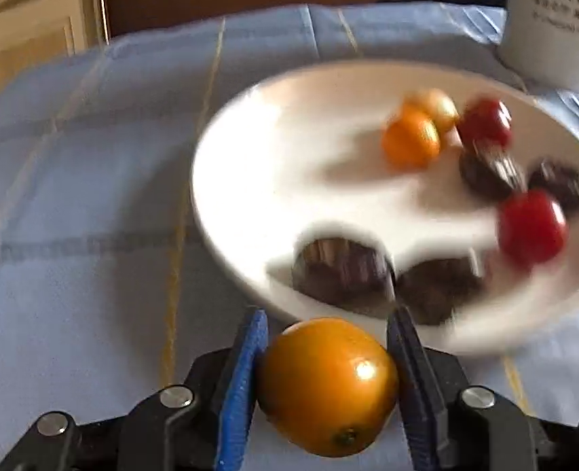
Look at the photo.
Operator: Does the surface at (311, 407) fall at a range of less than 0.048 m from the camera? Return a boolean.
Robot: False
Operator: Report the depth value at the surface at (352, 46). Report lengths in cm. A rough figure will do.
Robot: 43 cm.
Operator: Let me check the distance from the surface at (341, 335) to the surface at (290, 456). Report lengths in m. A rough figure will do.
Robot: Approximately 0.09 m.
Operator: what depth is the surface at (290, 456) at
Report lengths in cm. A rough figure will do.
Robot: Maybe 15 cm.
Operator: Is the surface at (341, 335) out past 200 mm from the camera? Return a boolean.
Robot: False
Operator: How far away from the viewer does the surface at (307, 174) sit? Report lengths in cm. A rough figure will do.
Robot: 26 cm, roughly.
